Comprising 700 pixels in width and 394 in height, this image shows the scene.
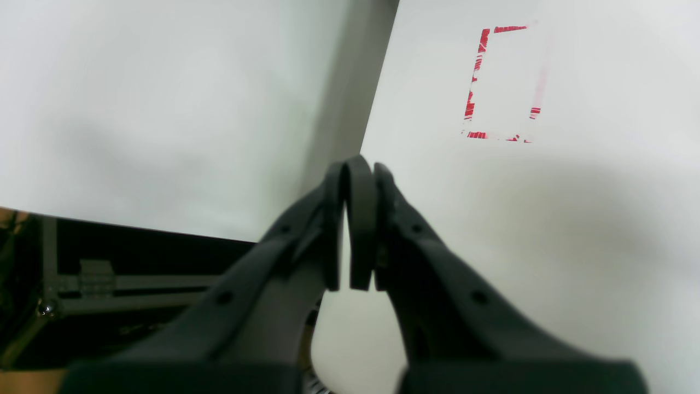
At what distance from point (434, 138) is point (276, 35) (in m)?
0.36

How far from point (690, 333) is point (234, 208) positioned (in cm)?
59.8

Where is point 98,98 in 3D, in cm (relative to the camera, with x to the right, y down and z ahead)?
(-35.3, -13.9, 40.2)

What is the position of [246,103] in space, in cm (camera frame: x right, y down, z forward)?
(-19.5, -17.3, 53.0)

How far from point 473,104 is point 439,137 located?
58 mm

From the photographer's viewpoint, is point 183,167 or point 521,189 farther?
point 183,167

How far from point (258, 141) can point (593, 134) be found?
500 mm

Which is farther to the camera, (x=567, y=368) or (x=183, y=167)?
(x=183, y=167)

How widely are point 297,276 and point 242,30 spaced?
0.55 metres

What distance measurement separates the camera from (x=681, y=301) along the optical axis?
0.23 m

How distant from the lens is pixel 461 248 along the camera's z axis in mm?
336

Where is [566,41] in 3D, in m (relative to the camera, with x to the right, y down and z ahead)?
(0.243, -0.183, 0.339)

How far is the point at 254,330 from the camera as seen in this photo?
6.1cm

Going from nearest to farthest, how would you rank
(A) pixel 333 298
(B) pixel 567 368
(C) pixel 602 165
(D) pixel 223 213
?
(B) pixel 567 368 < (C) pixel 602 165 < (A) pixel 333 298 < (D) pixel 223 213

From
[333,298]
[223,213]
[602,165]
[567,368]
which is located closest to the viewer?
[567,368]

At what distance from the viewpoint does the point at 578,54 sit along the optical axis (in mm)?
330

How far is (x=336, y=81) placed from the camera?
2.094ft

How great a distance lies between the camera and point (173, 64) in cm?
44.8

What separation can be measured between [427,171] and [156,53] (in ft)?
1.40

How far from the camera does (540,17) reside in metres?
0.36

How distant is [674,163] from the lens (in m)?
0.26

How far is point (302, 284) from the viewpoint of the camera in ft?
0.28

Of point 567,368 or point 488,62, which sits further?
point 488,62
